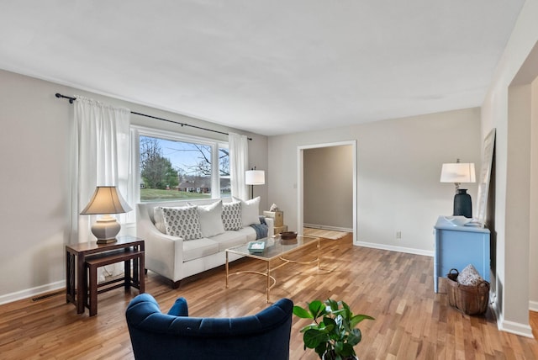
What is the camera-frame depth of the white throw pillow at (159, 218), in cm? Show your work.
Opposite edges: (158, 206), (162, 233)
True size across the view: about 36.5 cm
Apparent size = sqrt((162 - 158)^2 + (233 - 206)^2) = 27 px
Focal length: about 260 px
Distance from the camera = focal length * true size / apparent size = 260 * 36.5 / 27 = 351.5 cm
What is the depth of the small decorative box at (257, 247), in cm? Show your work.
Opposite edges: (247, 247), (265, 247)
True size across the view: about 21.3 cm
Apparent size = 265 - 247 = 18 px
Distance from the camera = focal length * true size / apparent size = 260 * 21.3 / 18 = 307.7 cm
